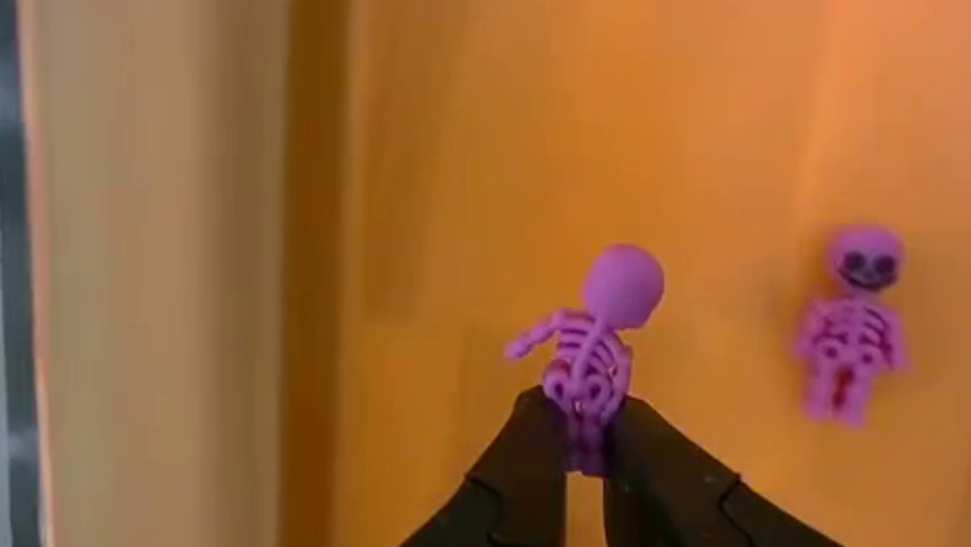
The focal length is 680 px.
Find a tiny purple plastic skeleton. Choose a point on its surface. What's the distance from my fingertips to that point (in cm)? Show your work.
Where the fingertips would meet: pixel (586, 424), depth ≈ 11.0 cm
Tiny purple plastic skeleton: pixel (850, 341), depth ≈ 11.6 cm
Forward = object depth - fingertip depth = 11.6 - 11.0 = 0.6 cm
Right of the fingertips ≈ 4.6 cm
Down from the fingertips ≈ -1.3 cm
Total distance = √(forward² + right² + down²) = √(0.6² + 4.6² + (-1.3)²) = 4.8 cm
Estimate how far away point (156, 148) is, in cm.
11.2
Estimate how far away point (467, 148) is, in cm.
13.9
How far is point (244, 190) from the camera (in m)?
0.127
